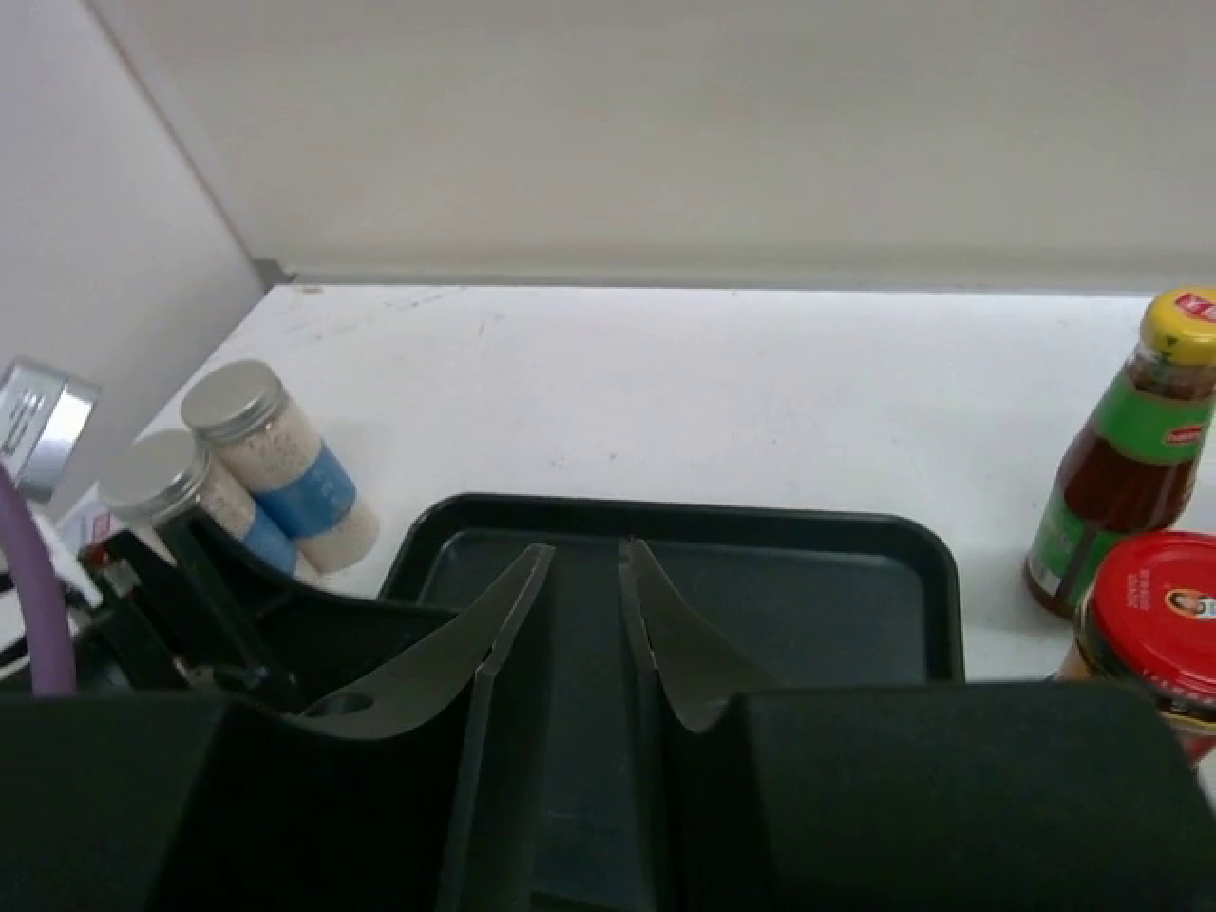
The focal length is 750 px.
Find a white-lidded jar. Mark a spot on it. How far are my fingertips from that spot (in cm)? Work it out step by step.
Where the fingertips would meet: pixel (586, 559), depth ≈ 14.9 cm
White-lidded jar: pixel (238, 409), depth ≈ 42.5 cm
Forward = object depth − fingertip depth = 42.5 − 14.9 = 27.6 cm
Right of the fingertips ≈ -20.8 cm
Down from the fingertips ≈ -5.0 cm
Total distance = √(forward² + right² + down²) = √(27.6² + (-20.8)² + (-5.0)²) = 34.9 cm
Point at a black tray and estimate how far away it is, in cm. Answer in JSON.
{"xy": [838, 599], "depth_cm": 43.3}
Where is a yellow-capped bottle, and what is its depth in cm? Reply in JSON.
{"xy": [1125, 479], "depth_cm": 31.9}
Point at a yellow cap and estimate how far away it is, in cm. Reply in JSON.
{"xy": [1180, 318], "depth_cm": 27.2}
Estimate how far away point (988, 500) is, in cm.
45.6
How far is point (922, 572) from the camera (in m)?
0.43
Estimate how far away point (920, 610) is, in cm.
41.8
